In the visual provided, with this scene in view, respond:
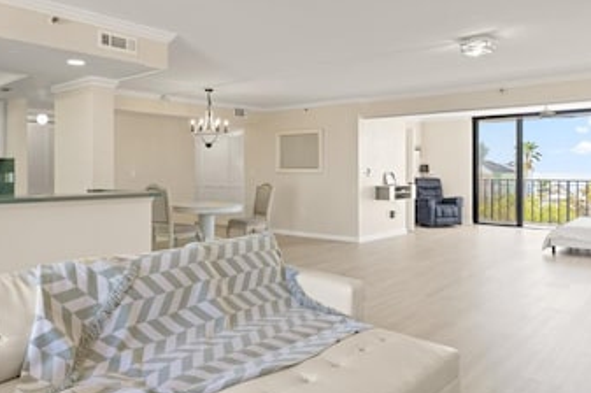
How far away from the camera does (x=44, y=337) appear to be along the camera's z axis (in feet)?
5.65

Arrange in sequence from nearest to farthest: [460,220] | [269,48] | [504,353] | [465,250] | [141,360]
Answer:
[141,360], [504,353], [269,48], [465,250], [460,220]

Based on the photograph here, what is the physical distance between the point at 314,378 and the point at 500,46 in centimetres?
453

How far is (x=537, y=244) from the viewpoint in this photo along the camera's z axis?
8.53 meters

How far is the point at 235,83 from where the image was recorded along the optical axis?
23.7ft

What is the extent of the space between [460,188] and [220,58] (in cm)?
758

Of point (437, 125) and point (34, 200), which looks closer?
point (34, 200)

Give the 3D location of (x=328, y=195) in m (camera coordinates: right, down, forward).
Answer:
(0.56, 0.01, 9.10)

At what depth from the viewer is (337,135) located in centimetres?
901

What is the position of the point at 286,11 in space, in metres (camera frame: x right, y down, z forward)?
(-0.09, -1.46, 4.14)

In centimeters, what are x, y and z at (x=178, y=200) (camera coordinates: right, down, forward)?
(-223, 10, 936)

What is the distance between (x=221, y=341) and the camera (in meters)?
2.18

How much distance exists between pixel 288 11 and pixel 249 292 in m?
2.52

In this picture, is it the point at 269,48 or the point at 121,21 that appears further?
the point at 269,48

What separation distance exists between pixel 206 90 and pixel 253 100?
137 cm

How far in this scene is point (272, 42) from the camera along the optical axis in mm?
5098

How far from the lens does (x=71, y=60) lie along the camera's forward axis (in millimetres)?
4318

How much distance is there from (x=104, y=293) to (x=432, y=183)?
10.2 metres

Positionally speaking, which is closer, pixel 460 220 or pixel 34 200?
pixel 34 200

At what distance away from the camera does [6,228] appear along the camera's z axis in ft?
11.8

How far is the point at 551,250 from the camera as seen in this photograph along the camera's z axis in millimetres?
7761

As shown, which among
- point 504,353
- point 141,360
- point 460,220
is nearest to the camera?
point 141,360

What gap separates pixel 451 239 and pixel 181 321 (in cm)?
763
